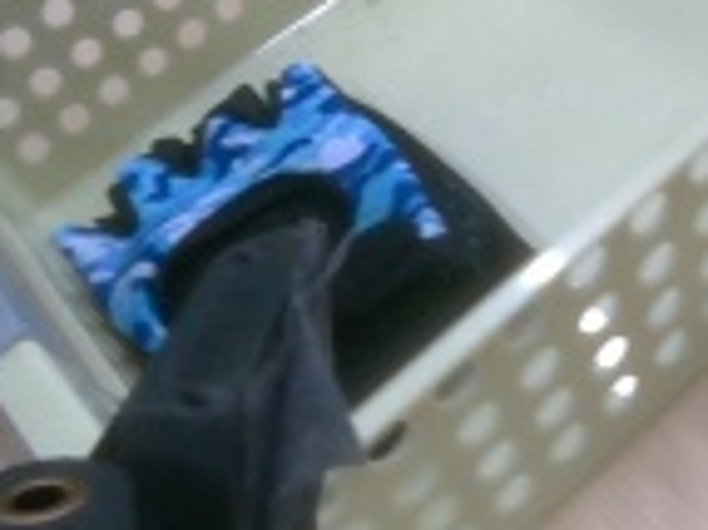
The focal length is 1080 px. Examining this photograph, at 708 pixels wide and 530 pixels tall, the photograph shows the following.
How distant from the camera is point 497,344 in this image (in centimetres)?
17.3

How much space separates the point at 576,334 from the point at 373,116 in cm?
12.7

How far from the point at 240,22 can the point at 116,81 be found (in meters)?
0.04

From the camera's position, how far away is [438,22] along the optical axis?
0.34 meters

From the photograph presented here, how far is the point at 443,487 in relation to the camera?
19.2 centimetres

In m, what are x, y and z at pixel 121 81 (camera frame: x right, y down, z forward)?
(-0.069, -0.056, 0.333)

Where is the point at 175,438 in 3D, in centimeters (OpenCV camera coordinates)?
(-1.1, 1.1, 7.0)

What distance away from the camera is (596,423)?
21.5 cm

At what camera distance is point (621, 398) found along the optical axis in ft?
0.70

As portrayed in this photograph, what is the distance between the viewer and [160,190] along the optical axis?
1.006 ft

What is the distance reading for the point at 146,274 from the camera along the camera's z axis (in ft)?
0.94

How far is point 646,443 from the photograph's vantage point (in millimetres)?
233

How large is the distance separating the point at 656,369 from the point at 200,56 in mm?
189

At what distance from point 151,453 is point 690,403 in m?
0.19

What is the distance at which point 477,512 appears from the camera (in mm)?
206

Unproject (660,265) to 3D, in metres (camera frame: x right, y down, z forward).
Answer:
(0.057, 0.000, 0.193)
